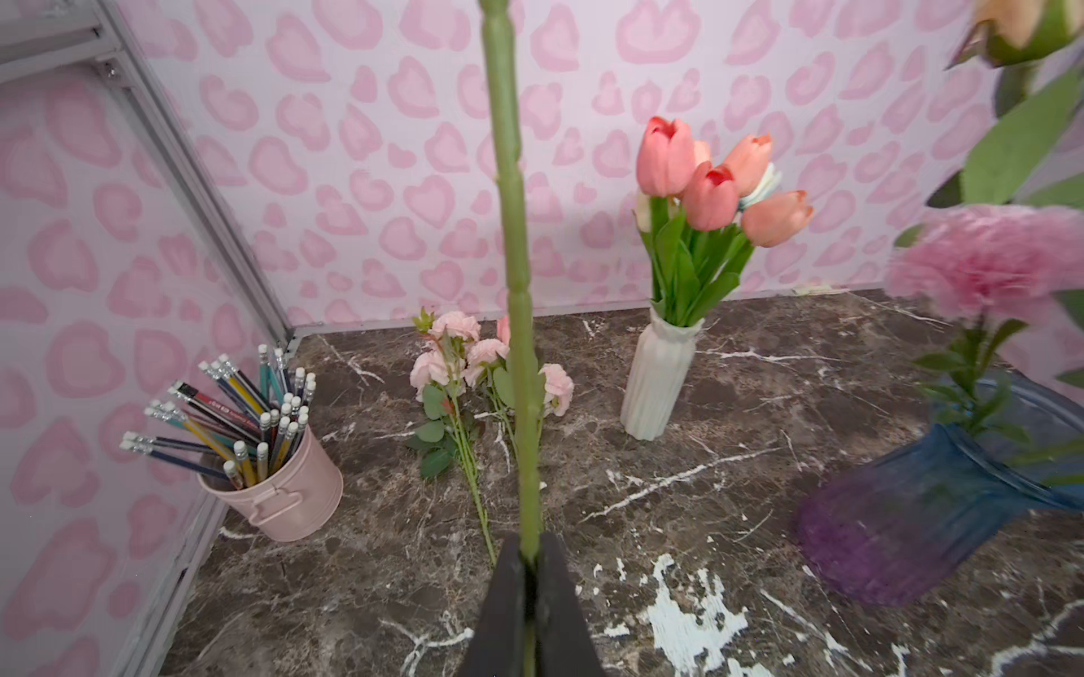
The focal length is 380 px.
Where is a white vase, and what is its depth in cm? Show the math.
Position in the image: (668, 344)
Edge pixels: (632, 367), (683, 382)
Size in the image = sqrt((683 - 632)**2 + (382 - 367)**2) = 53 px
Actual size ~ 5.6 cm
Distance = focal length * actual size / size in the image = 380 * 5.6 / 53 = 40.2 cm
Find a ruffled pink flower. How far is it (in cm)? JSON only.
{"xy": [559, 384], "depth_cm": 50.6}
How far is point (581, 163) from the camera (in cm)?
54.7
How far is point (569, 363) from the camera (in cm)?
58.6
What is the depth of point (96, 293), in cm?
38.6
